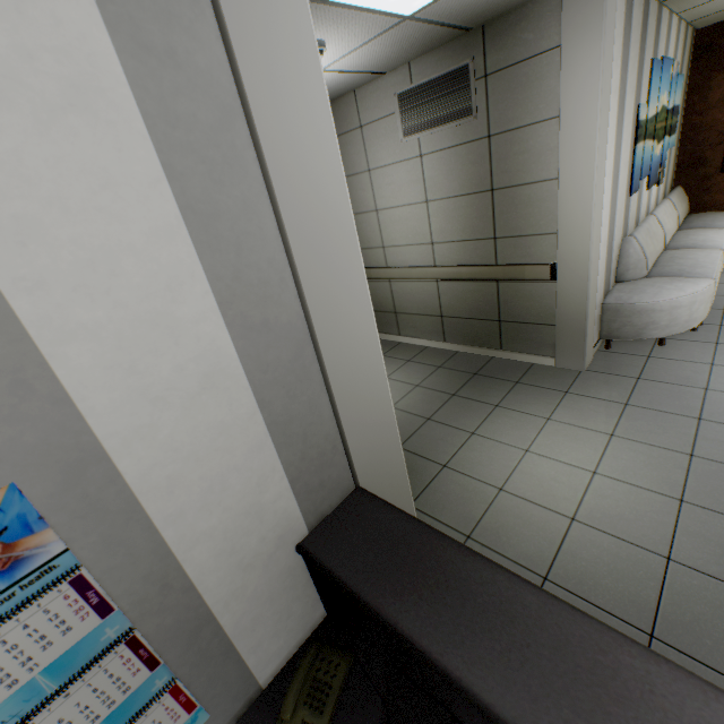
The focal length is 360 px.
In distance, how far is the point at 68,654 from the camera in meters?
0.87

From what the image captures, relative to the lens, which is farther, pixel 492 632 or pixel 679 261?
pixel 679 261

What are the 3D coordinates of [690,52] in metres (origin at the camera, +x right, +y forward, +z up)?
(5.06, 5.57, 4.76)

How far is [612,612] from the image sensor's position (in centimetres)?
193

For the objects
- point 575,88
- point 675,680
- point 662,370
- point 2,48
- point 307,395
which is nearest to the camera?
point 2,48

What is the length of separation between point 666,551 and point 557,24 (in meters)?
3.87

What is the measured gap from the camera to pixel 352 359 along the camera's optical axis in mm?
1363

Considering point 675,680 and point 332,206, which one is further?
point 332,206

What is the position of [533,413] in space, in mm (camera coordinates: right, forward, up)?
(1653, 3492, -497)

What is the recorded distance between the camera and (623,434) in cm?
301

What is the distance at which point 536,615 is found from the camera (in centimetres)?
94

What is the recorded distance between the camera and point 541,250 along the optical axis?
3701 mm

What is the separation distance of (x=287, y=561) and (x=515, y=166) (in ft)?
12.6

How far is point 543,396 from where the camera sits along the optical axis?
369 centimetres

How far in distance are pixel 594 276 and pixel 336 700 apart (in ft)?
12.9

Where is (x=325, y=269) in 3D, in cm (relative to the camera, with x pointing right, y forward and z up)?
(-12, 120, 31)

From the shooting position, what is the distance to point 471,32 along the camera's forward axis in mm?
3270

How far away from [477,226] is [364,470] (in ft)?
11.3

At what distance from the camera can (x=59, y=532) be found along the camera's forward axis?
2.70 ft

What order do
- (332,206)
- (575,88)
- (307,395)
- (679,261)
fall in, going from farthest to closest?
(679,261), (575,88), (307,395), (332,206)

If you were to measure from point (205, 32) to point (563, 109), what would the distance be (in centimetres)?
330

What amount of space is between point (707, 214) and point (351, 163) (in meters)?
6.08

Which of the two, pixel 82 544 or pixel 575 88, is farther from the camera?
pixel 575 88
